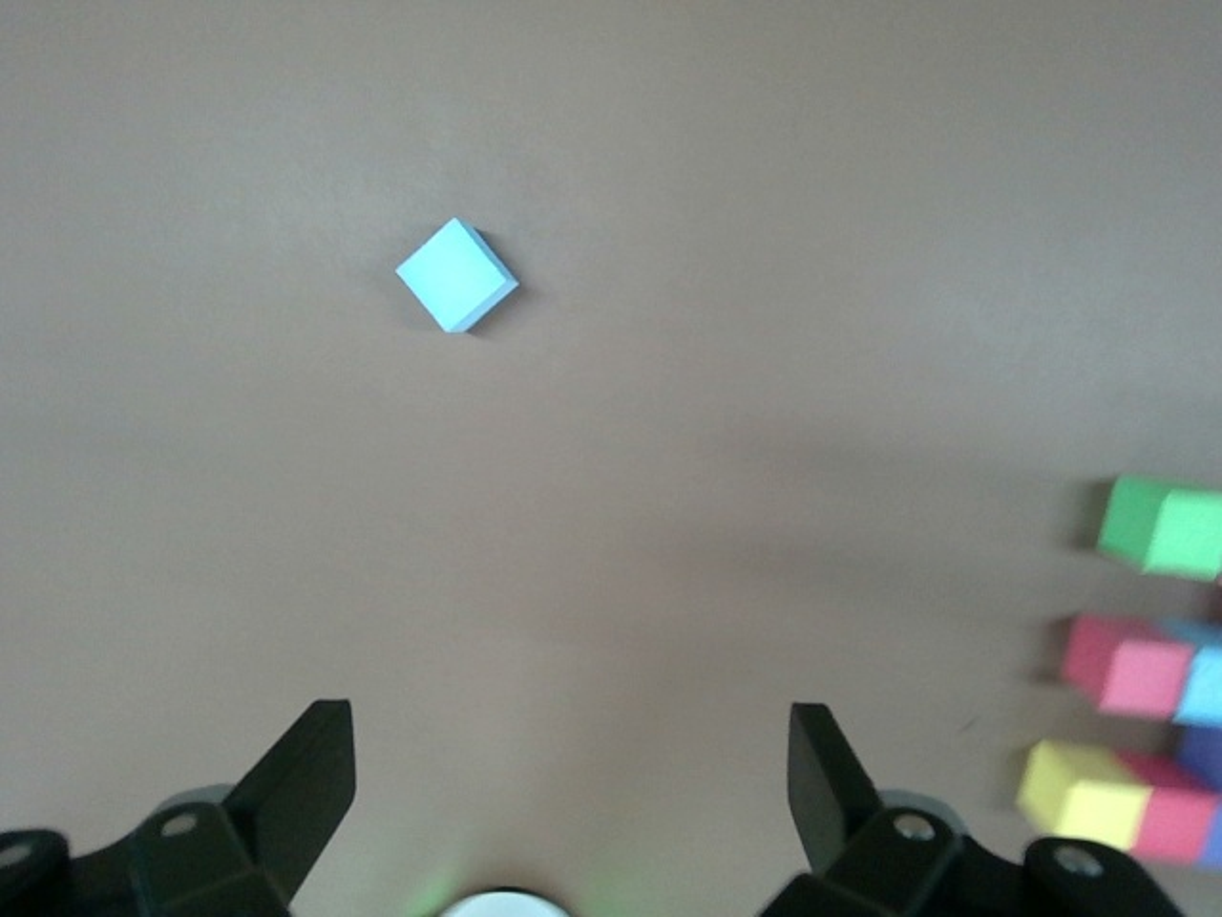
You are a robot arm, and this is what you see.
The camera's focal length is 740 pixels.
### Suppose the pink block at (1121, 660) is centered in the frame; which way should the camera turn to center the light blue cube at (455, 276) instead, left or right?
Left

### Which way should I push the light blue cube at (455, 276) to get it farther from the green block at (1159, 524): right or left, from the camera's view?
Left

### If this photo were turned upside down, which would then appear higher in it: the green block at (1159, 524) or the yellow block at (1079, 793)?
The yellow block

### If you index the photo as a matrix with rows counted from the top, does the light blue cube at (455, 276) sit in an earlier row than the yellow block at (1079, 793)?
Yes

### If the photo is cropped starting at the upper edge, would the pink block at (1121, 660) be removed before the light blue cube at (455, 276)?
No

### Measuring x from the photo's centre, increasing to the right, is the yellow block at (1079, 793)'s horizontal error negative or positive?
Positive

